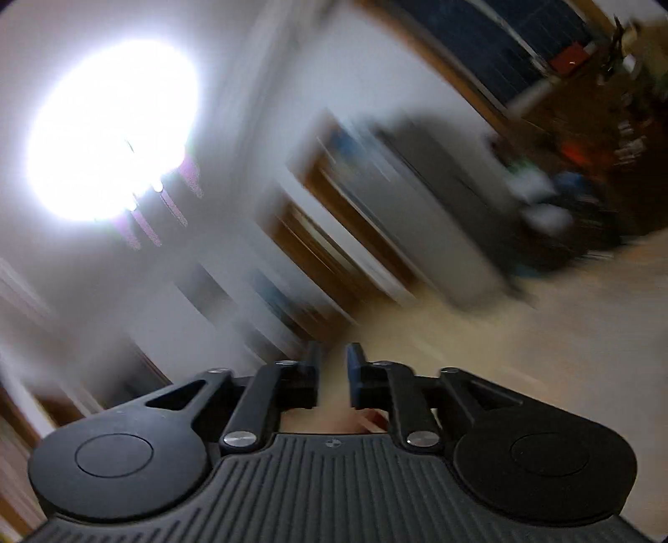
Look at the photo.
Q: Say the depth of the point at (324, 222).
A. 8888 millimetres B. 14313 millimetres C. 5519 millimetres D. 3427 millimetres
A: D.
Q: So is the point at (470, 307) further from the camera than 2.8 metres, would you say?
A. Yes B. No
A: B.
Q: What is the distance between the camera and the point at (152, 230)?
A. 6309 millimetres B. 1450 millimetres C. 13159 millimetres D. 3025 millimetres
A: D.
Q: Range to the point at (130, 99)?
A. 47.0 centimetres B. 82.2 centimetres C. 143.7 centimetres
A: C.
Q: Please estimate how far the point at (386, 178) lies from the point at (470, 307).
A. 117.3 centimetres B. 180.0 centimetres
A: A.
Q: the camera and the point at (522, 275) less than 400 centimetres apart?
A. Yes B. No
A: A.
